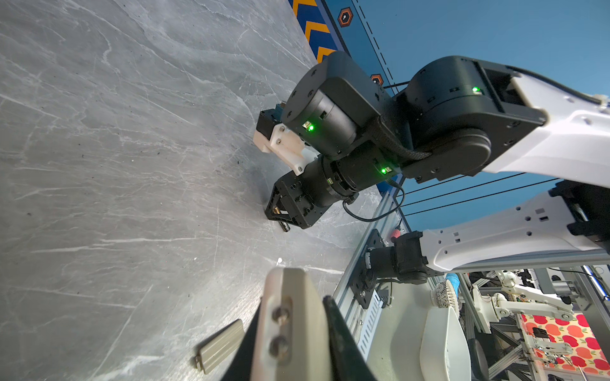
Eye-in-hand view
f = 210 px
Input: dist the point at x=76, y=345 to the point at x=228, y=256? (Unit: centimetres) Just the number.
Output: 14.2
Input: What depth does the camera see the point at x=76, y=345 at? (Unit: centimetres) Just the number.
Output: 17.0
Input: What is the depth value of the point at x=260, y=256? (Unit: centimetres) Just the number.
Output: 31.3
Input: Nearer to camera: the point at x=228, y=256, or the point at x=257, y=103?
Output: point at x=228, y=256
